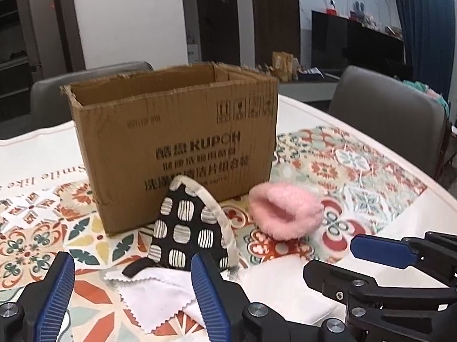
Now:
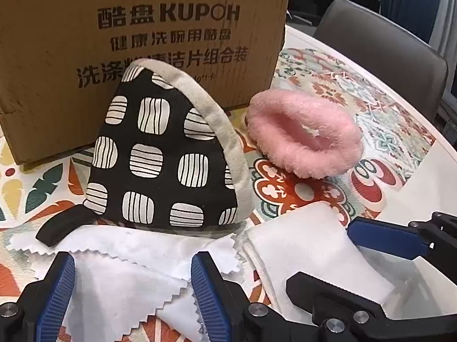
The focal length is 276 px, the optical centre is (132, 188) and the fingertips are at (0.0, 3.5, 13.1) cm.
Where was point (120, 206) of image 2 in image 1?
[168, 258]
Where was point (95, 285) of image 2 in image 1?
[152, 295]
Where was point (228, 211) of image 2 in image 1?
[223, 259]
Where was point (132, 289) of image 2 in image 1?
[171, 297]
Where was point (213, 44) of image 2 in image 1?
[224, 158]
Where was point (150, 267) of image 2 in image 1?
[182, 286]
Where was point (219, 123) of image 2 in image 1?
[218, 214]
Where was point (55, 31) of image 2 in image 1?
[133, 162]
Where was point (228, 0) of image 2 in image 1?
[232, 129]
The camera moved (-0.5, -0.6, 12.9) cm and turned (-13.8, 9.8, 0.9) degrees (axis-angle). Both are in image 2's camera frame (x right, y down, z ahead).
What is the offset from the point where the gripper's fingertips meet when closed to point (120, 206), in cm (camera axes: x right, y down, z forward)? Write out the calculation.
Same point in image 1: (168, 258)
Lens distortion: too large to triangulate
Estimated depth: about 14.1 cm
Right of the camera = (x - centre x) * depth / focal length = (120 - 132) * 14.1 / 276 = -0.6 cm
Down from the camera = (y - centre y) * depth / focal length = (206 - 188) * 14.1 / 276 = 0.9 cm
Offset = (right, down, depth) - fingertips = (-0.6, 0.9, 14.1) - (0.0, 3.5, 13.1) = (-0.6, -2.6, 1.0) cm
Between the fingers? no
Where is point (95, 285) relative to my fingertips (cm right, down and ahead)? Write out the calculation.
Same point in image 1: (152, 295)
Lens distortion: too large to triangulate
Estimated depth: about 12.1 cm
Right of the camera: about -1.7 cm
Down from the camera: about 4.5 cm
Offset = (right, down, depth) - fingertips = (-1.7, 4.5, 12.1) - (0.0, 3.5, 13.1) = (-1.7, 1.0, -1.0) cm
Between the fingers? yes
